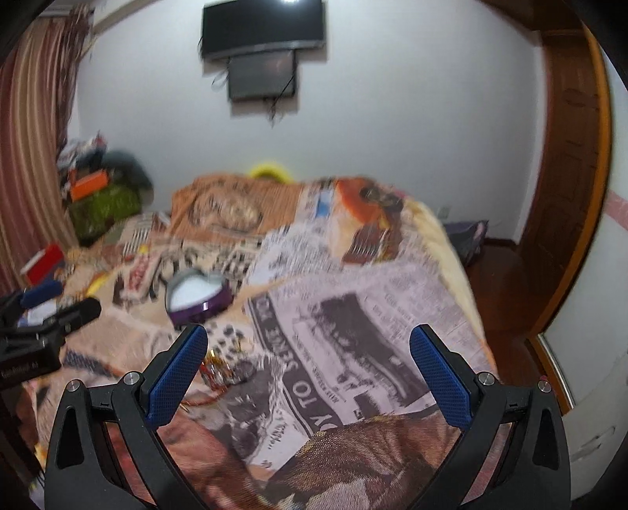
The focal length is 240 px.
> Is it the case that pixel (291,330) is closer to the camera than pixel (377,246)? Write 1 for yes and 0 for no.
1
> Estimate the distance that separates pixel (294,380) and pixel (291,330).
Around 2.8 in, point to point.
> Depth check: which is nearer the camera, pixel (501,273) or pixel (506,309)?
The closer one is pixel (506,309).
